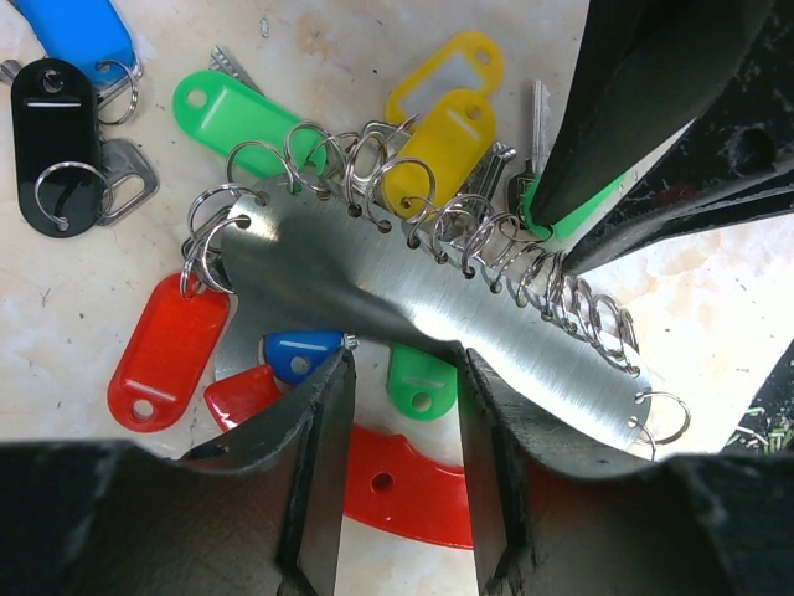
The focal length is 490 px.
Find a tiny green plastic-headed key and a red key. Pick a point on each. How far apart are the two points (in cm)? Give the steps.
Tiny green plastic-headed key: at (423, 384), depth ~ 15.3 cm
Red key: at (178, 332), depth ~ 13.8 cm
Offset in the image plane ~ 7.3 cm
Depth offset = 15.3 - 13.8 = 1.5 cm
Distance = sqrt(offset in the image plane**2 + depth offset**2) = sqrt(7.3**2 + 1.5**2) = 7.5 cm
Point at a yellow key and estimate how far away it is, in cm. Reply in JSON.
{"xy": [469, 62], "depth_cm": 16.5}
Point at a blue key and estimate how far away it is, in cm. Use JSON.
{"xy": [78, 31], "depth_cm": 13.5}
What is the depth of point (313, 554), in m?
0.086
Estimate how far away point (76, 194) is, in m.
0.134
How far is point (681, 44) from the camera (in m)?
0.086
